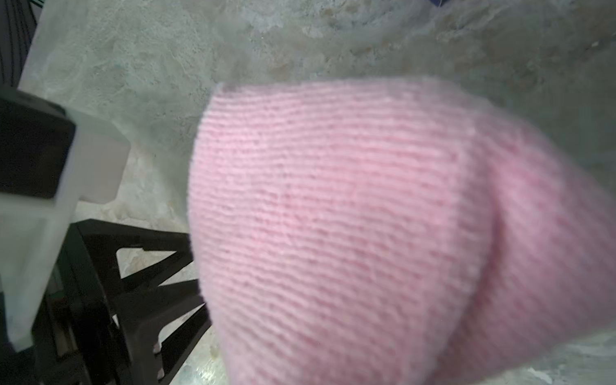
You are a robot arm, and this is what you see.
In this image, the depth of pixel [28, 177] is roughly 0.083 m.
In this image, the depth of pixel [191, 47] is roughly 0.244 m.
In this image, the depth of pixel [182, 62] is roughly 0.248 m.
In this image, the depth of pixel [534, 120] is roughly 0.163 m.
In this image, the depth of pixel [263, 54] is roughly 0.217 m.
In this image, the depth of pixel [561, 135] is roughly 0.160 m.
